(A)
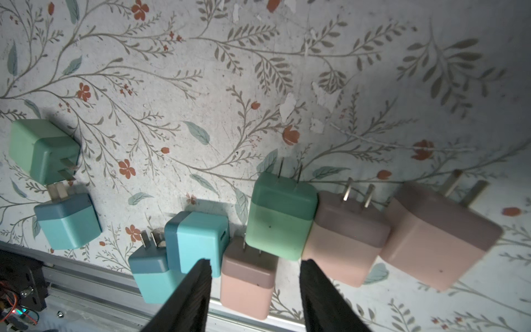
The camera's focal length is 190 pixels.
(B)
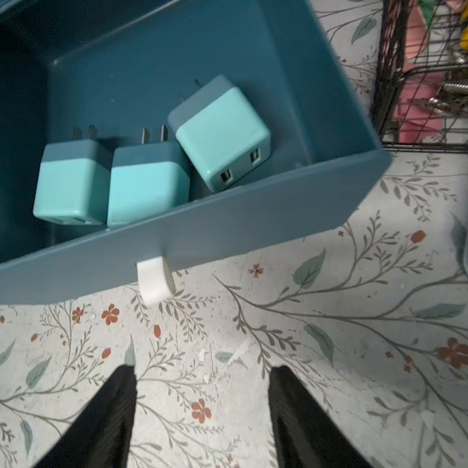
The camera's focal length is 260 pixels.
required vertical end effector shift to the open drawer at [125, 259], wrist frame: up 0.025 m
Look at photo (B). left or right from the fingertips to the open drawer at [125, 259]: left
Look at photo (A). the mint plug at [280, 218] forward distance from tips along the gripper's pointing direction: 0.031 m
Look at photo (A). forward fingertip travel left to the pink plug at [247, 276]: 0.024 m
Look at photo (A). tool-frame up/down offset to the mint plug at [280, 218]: up 0.003 m
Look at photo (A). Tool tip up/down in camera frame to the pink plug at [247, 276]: down
